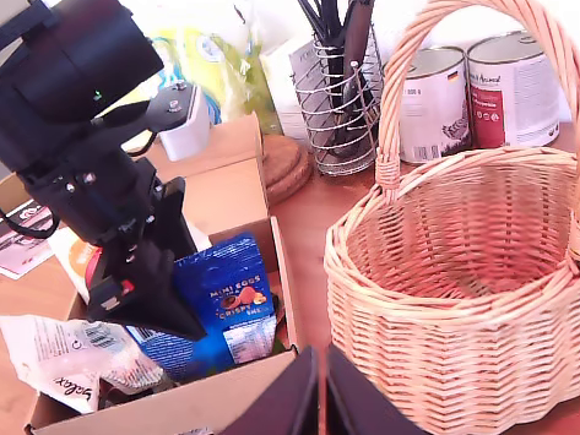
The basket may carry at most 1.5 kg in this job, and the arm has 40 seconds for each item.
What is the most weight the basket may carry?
The basket may carry at most 1.5 kg.

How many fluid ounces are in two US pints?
Two US pints contain 32 US fluid ounces.

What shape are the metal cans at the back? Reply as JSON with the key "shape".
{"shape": "cylinder"}

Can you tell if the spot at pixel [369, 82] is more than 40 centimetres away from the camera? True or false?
True

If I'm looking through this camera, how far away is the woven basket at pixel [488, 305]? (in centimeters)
29.2 centimetres

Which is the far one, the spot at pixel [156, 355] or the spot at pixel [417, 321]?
The spot at pixel [156, 355]

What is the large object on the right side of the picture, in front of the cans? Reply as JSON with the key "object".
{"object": "wicker basket"}

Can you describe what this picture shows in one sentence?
A black robot arm reaches into an open cardboard box of packaged snacks beside a wicker basket, with cans and a wire utensil holder behind them.

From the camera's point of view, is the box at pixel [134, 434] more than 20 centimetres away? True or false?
True

